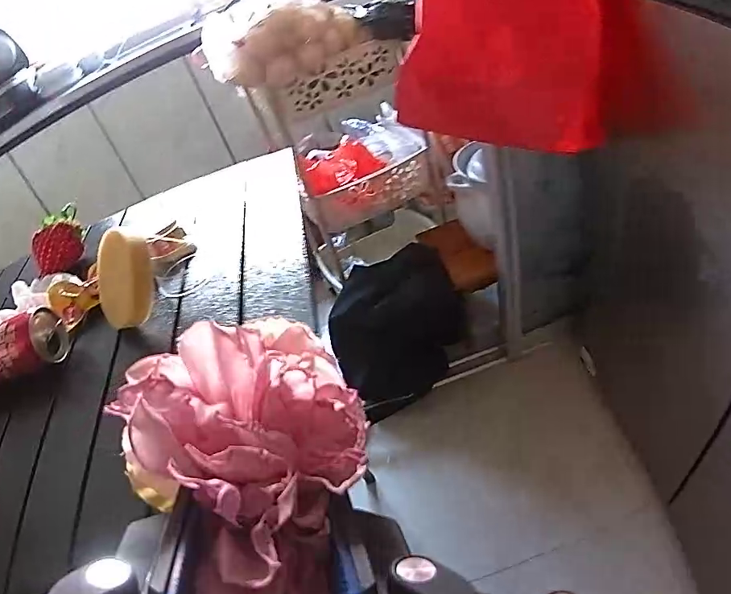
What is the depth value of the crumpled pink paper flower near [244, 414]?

10.6 cm

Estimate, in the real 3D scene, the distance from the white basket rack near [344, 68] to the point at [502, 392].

75.3 cm

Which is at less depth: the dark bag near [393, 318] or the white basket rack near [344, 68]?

the white basket rack

